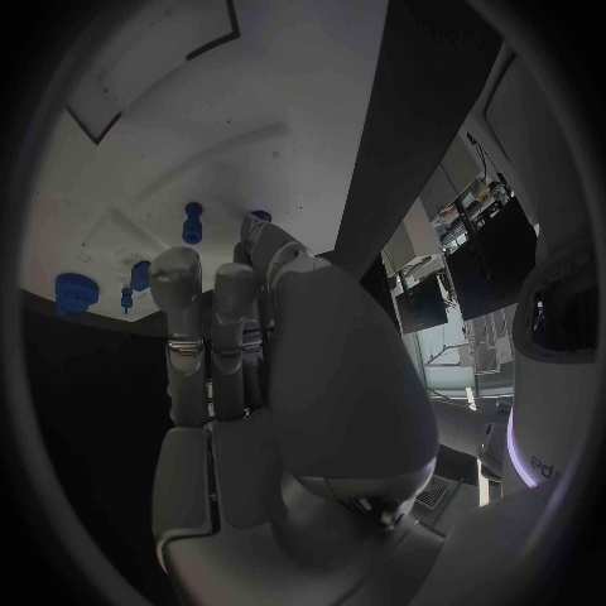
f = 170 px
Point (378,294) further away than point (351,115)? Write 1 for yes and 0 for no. 1
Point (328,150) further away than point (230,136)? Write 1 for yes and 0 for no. 1
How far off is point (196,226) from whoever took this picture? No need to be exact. It's 4 inches away.
